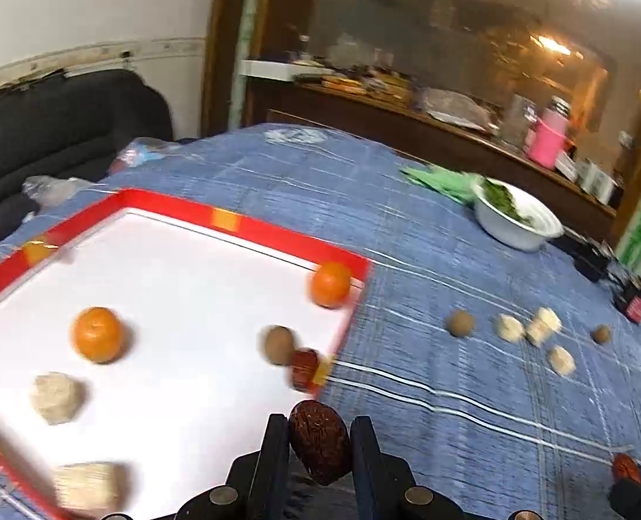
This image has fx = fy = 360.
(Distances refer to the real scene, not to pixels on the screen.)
The spot at pixel (419, 409) and the spot at pixel (335, 450) sit about 124 mm from each other.
Relative to the camera, the spot at pixel (419, 409) sits at a depth of 203 mm.
Between the spot at pixel (483, 218) and the spot at pixel (291, 128), the one that lies farther from the camera is the spot at pixel (291, 128).
The spot at pixel (360, 130) is farther from the camera than the spot at pixel (144, 326) by 749 mm.
Given the spot at pixel (48, 188) and the spot at pixel (335, 450), the farther one from the lens is the spot at pixel (48, 188).
